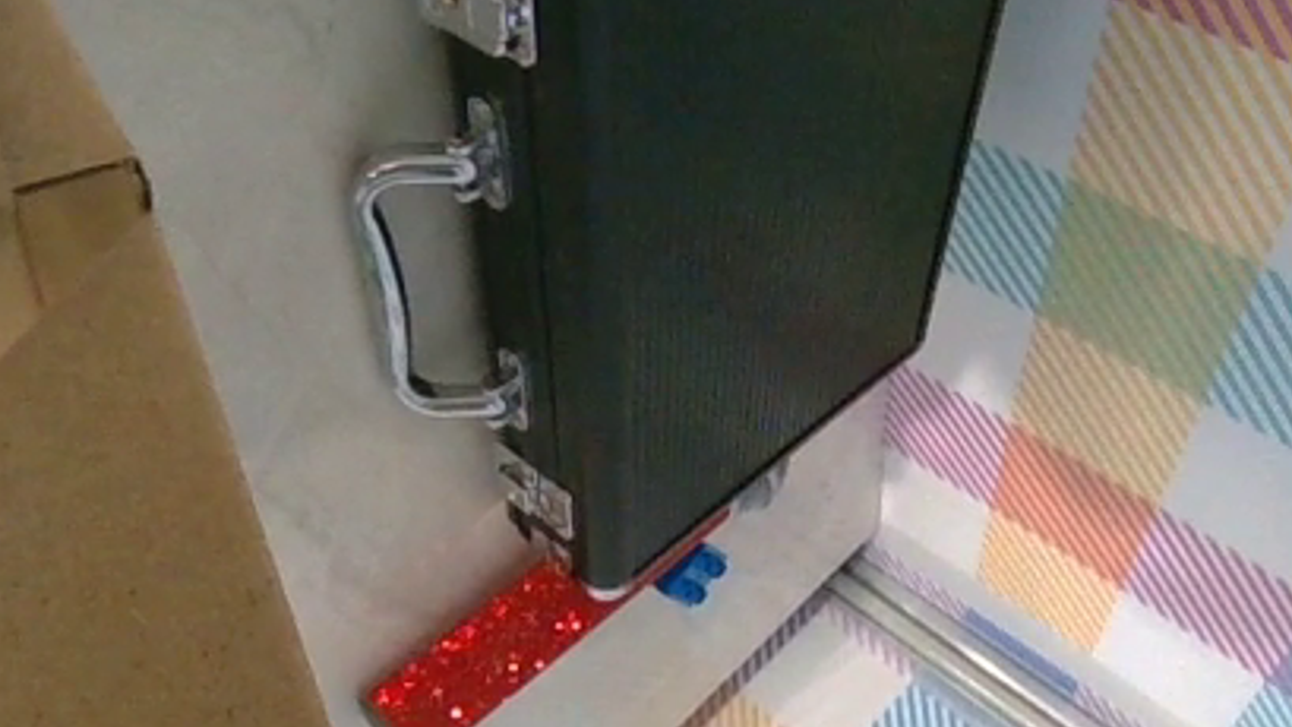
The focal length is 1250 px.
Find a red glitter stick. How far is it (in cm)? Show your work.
Location: (497, 668)
Edges: (465, 613), (522, 685)
Size in pixels = √((522 - 465)² + (685 - 613)²) = 92 px
True size ≈ 3.9 cm
Distance from the camera = focal length · true size / size in pixels = 1250 · 3.9 / 92 = 53.0 cm
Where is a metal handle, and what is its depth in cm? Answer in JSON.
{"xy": [393, 292], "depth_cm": 38.1}
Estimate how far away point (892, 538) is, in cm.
86.8
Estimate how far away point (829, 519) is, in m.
0.793
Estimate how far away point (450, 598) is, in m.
0.529
